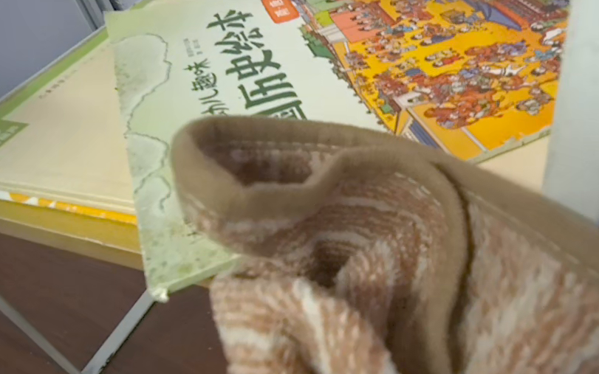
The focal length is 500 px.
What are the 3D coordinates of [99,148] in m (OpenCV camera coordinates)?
(-0.081, -0.014, 0.226)

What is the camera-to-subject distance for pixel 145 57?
0.848 ft

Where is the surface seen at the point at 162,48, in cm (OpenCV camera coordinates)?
(-6.3, -6.2, 26.2)

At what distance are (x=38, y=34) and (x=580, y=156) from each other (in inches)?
31.96

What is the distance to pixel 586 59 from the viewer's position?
0.212 ft

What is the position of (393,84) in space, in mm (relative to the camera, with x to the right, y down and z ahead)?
(39, -38, 198)

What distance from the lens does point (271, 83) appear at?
224 mm

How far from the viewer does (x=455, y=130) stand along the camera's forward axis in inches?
6.47

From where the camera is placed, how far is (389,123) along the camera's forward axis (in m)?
0.174

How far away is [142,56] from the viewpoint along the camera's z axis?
0.854ft

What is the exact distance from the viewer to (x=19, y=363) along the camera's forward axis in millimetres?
399

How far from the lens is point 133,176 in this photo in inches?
7.72

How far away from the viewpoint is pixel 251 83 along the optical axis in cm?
22.7
